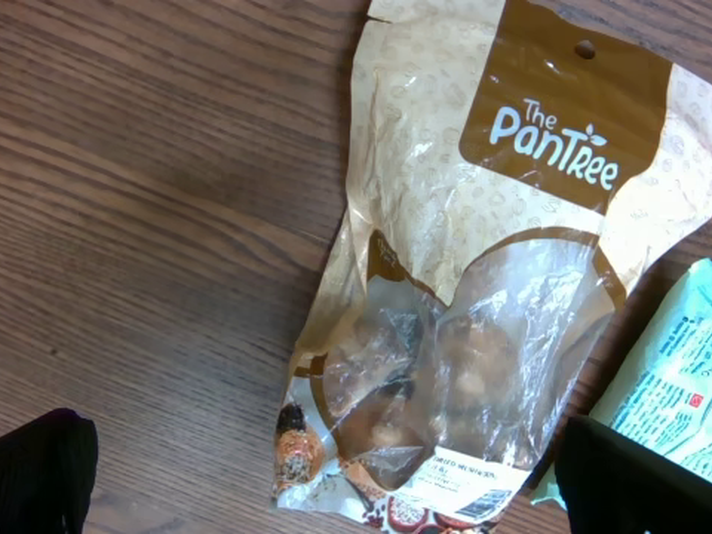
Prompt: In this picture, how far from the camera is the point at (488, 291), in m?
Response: 0.18 meters

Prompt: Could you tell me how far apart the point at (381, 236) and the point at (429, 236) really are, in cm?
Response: 2 centimeters

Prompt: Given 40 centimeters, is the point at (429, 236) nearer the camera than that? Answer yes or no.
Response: yes

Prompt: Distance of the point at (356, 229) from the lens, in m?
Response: 0.20 meters

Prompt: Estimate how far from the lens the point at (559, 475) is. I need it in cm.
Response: 10 centimeters

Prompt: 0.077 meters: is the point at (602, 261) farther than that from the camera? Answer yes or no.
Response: yes

